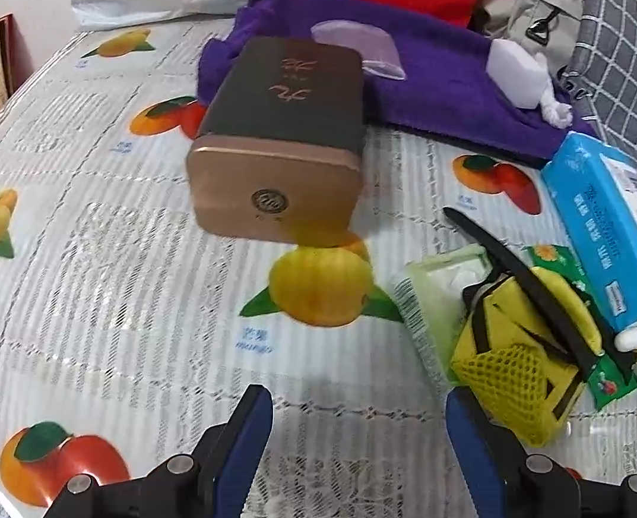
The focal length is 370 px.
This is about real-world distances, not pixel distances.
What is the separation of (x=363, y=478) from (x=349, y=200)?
0.127m

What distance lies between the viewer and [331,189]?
0.535ft

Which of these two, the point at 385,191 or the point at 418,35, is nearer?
the point at 385,191

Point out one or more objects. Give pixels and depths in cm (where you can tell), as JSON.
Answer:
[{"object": "brown tin box", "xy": [281, 148], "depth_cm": 15.1}, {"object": "yellow mesh pouch", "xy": [525, 362]}, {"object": "green wipes packet", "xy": [437, 296], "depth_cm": 16.7}, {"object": "purple towel", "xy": [424, 84]}]

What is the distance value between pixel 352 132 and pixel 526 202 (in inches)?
6.84

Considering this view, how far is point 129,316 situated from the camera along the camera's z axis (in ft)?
0.538

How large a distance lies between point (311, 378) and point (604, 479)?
0.197 meters

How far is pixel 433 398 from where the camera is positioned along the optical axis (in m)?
0.163

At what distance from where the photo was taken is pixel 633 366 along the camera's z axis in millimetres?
177

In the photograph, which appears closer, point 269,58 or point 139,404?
point 139,404

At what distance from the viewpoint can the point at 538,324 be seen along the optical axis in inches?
6.44

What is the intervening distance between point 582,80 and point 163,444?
51.3 centimetres

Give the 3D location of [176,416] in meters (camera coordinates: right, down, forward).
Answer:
(-0.065, 0.067, 0.143)

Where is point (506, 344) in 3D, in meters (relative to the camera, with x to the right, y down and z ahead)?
(0.079, 0.035, 0.137)

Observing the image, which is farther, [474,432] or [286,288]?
[286,288]

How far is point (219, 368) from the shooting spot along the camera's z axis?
158mm

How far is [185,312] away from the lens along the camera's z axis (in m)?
0.170

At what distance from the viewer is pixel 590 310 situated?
0.629ft
